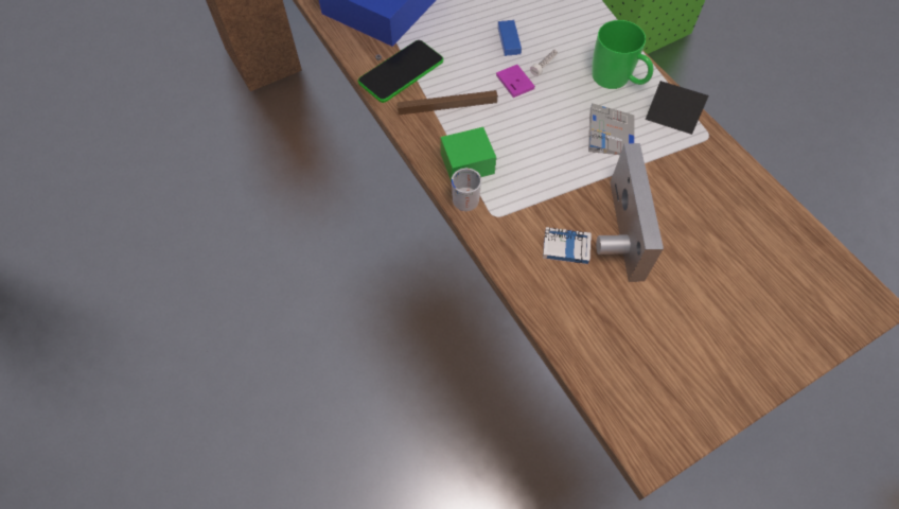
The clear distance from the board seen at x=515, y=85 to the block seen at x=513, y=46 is 3.0 centimetres.
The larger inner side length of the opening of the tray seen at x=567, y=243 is 6.0 centimetres.
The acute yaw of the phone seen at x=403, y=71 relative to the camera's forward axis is 47 deg.
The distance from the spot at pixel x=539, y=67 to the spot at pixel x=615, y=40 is 14.6 centimetres.
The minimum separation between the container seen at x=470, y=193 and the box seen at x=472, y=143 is 1.2 centimetres.
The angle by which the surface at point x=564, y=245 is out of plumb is 90 deg.
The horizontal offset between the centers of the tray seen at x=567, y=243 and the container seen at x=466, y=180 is 18.0 centimetres.
